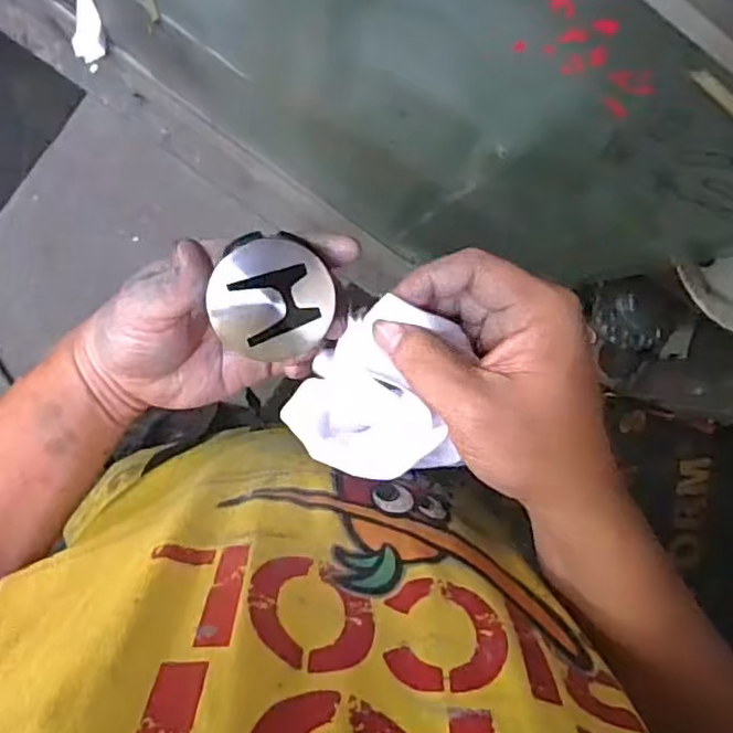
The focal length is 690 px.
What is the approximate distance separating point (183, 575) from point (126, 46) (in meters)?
1.017

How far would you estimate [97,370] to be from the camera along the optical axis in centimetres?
36.8

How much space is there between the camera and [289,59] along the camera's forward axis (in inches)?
30.64

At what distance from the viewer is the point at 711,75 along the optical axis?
0.420m

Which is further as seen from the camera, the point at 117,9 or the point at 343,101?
the point at 117,9

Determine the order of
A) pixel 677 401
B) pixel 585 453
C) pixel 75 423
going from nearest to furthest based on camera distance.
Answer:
pixel 585 453
pixel 75 423
pixel 677 401

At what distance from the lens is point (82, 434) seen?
14.58 inches

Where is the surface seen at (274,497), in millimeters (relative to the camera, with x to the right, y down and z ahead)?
(-46, 65, 340)

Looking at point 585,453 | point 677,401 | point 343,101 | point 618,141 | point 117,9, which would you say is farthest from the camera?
point 677,401

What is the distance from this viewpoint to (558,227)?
30.81 inches

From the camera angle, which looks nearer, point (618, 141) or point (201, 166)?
point (618, 141)

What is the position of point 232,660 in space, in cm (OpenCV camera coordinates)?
(-4.7, 10.2, 23.9)

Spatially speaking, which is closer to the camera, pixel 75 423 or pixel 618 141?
pixel 75 423

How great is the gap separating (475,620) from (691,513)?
56.8 centimetres

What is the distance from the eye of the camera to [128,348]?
0.340 meters

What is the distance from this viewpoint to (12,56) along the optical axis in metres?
1.223

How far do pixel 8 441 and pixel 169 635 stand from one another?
166mm

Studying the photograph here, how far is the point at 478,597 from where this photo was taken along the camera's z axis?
0.999 feet

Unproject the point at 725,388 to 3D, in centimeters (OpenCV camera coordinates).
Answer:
(58.5, 3.5, 112.1)

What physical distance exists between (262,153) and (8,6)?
1.851ft

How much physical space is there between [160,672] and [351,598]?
0.291ft

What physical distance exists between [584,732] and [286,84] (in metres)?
0.779

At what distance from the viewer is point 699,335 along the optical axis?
1.136m
